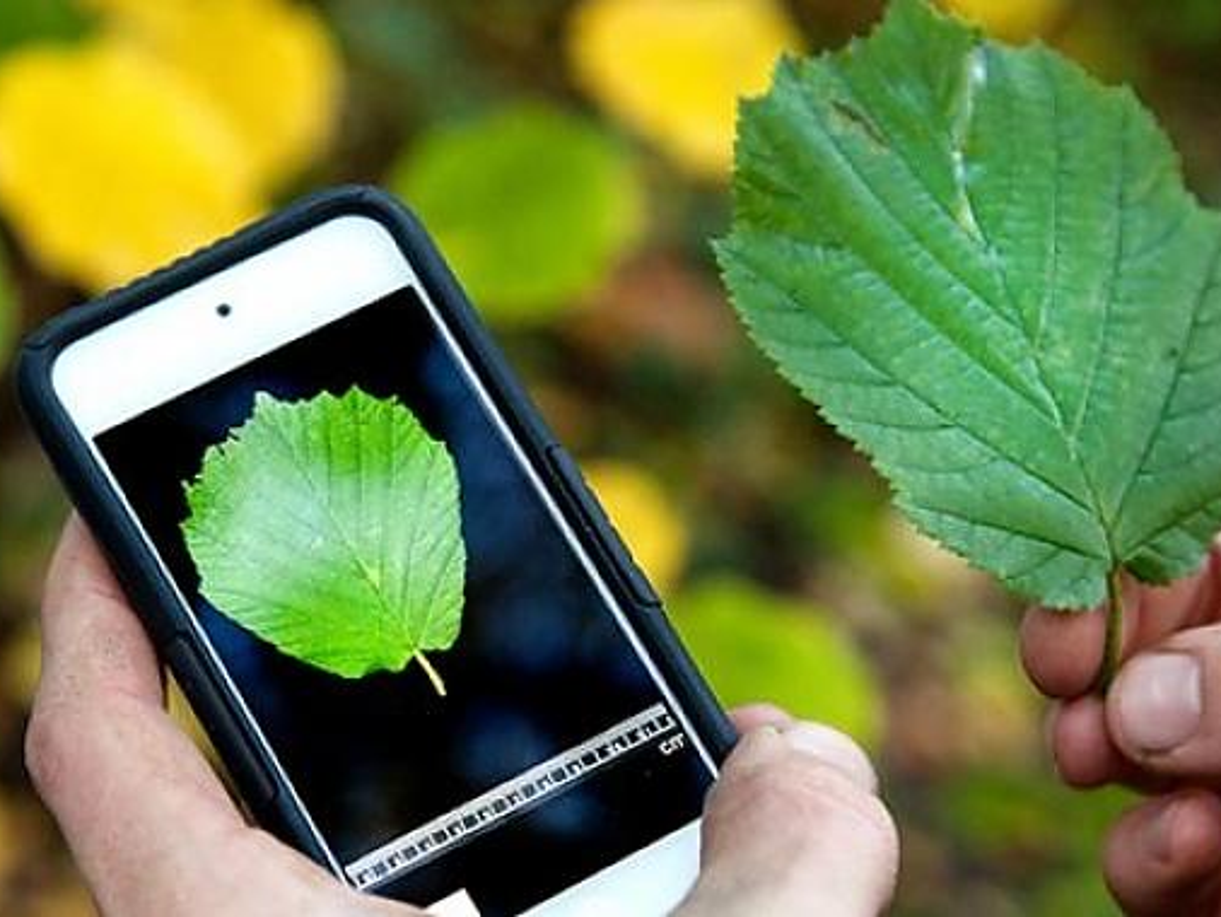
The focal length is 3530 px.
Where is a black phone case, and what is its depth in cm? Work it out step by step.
Location: (153, 577)
Endpoints: (22, 351), (732, 732)
Size in pixels = sqrt((732 - 22)^2 + (732 - 351)^2) = 806 px
Real size: about 11.3 cm
Distance = focal length * real size / size in pixels = 3530 * 11.3 / 806 = 49.5 cm
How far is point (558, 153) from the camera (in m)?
0.703
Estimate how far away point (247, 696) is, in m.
0.488
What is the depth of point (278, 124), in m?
0.704
